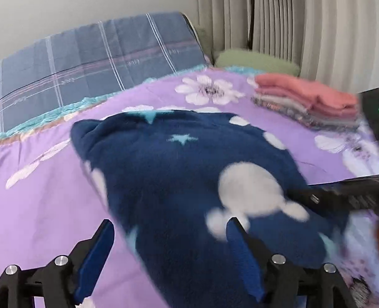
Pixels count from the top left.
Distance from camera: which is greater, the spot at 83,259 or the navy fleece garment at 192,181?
navy fleece garment at 192,181
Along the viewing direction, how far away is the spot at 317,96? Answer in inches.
12.1
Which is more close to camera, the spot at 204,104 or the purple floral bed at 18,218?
purple floral bed at 18,218
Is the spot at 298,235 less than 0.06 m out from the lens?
No
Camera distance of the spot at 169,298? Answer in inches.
3.7
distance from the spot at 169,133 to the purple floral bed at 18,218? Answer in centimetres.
26.5
